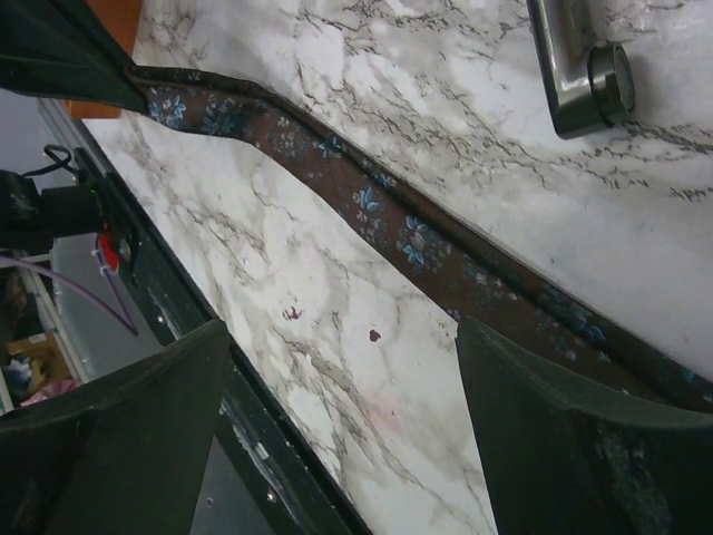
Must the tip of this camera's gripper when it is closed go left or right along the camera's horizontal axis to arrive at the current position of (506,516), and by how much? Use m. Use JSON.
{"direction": "right", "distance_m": 0.039}

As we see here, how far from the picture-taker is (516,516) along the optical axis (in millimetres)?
93

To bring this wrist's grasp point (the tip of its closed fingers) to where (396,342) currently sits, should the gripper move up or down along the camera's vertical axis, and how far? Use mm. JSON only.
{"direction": "down", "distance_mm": 23}

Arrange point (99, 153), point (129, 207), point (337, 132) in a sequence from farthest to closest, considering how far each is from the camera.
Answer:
point (99, 153), point (129, 207), point (337, 132)

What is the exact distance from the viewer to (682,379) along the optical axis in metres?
0.151

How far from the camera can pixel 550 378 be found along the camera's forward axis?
89 mm

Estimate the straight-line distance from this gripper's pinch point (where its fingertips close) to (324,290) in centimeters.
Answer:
14.1

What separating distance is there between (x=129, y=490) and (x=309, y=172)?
7.87 inches

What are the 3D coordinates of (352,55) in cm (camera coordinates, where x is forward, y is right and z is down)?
(22.7, -0.4, -11.2)

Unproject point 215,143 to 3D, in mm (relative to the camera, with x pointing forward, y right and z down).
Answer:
(344, -114, -100)

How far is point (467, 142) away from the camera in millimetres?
192

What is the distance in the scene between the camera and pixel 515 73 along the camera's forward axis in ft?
0.562

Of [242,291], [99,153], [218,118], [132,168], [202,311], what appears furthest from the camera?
[99,153]

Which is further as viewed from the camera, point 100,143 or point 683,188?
point 100,143

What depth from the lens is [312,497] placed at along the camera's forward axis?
367mm

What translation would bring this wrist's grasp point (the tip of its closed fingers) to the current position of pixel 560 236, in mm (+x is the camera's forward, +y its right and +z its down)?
(25, 86, -33)

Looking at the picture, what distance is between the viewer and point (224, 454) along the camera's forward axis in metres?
0.475

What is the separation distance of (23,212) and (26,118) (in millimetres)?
342

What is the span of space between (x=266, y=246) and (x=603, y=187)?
23.1 cm

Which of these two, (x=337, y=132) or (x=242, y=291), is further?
(x=242, y=291)

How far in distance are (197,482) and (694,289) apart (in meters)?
0.167

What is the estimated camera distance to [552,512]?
76 mm

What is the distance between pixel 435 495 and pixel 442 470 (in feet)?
0.070

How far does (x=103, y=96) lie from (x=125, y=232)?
0.987ft

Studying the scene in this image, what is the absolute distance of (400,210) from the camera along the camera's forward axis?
21.7 cm

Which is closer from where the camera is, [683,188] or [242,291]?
[683,188]

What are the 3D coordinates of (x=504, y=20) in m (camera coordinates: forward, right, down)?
(0.169, 0.057, -0.097)
